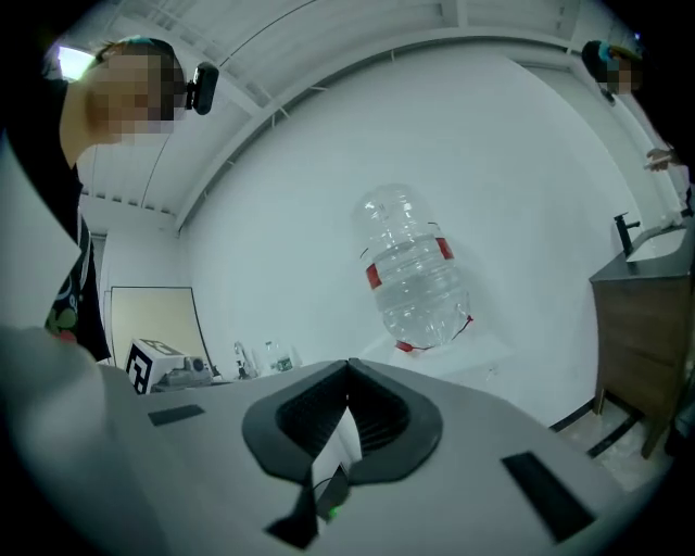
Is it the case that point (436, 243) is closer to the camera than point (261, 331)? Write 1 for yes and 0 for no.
1
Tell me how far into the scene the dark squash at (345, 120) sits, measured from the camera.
I can't find the dark squash in this picture.
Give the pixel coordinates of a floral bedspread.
No floral bedspread in view, so I can't say.
